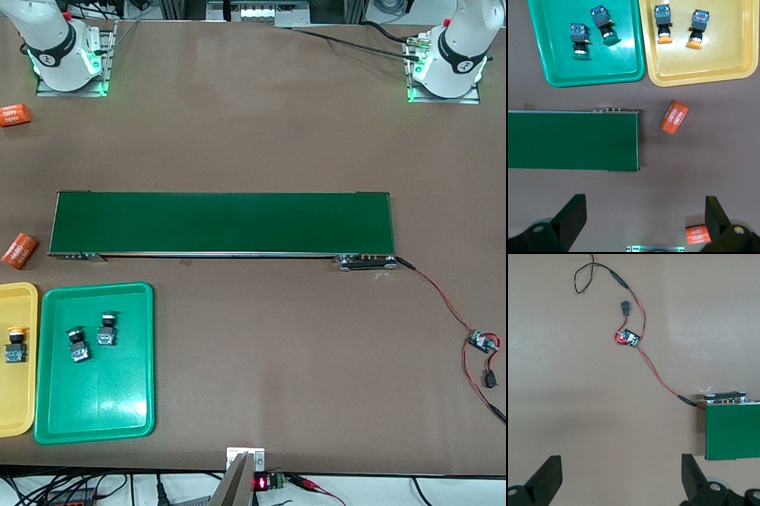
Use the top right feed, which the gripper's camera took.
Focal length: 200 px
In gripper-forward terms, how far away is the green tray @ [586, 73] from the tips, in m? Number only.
0.382
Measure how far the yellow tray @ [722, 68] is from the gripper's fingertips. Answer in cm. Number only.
44.1
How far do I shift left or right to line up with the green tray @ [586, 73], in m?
left by 0.177
